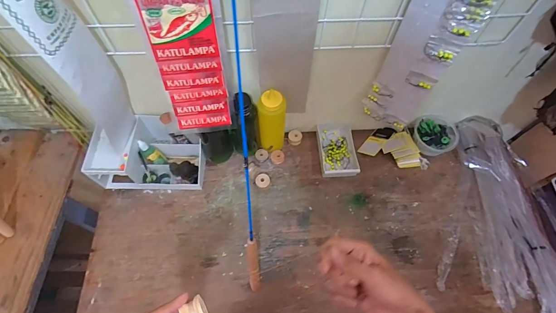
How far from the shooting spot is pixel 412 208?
695mm

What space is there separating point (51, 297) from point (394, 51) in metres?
1.458

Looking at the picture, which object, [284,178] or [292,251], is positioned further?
[284,178]

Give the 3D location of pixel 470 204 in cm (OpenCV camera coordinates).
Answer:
(44.0, 10.9, 69.8)

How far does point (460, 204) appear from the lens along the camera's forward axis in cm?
69.8

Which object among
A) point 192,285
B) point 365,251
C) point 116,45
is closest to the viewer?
point 365,251

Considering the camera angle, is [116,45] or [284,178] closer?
[116,45]

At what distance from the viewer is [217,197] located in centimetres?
70.7

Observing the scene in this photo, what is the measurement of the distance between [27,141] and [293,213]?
1.998ft

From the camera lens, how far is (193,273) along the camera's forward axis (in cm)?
63.2

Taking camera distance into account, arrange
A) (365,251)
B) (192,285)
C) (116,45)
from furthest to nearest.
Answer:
(192,285), (116,45), (365,251)

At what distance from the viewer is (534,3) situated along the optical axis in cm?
47.4

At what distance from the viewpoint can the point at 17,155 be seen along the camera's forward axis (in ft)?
2.157

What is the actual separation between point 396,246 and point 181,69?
1.819 ft

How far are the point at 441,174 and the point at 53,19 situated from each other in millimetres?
798

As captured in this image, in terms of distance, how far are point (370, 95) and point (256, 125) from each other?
0.254m

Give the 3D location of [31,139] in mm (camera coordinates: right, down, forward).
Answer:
(-546, -38, 677)

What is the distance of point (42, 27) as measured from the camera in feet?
1.259

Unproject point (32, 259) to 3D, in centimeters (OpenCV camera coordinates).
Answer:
(-45.2, 19.0, 56.4)

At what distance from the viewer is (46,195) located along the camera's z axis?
617 millimetres

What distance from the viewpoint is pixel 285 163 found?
73.9 cm

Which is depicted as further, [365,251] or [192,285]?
[192,285]

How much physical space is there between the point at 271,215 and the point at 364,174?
251 mm
